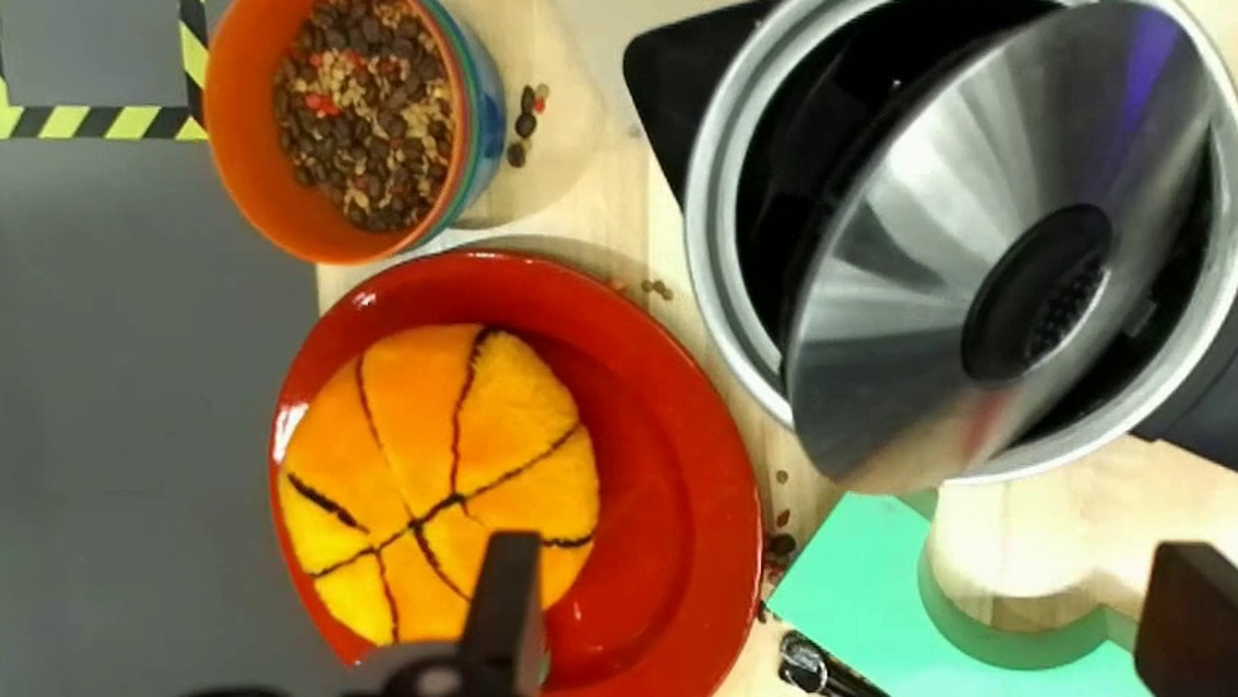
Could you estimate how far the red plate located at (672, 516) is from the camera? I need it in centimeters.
Approximately 50.6cm.
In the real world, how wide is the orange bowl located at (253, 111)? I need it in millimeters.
Approximately 125mm.
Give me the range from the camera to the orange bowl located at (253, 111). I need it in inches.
Approximately 18.7in.
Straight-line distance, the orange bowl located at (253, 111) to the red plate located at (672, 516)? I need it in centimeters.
Approximately 25.6cm.
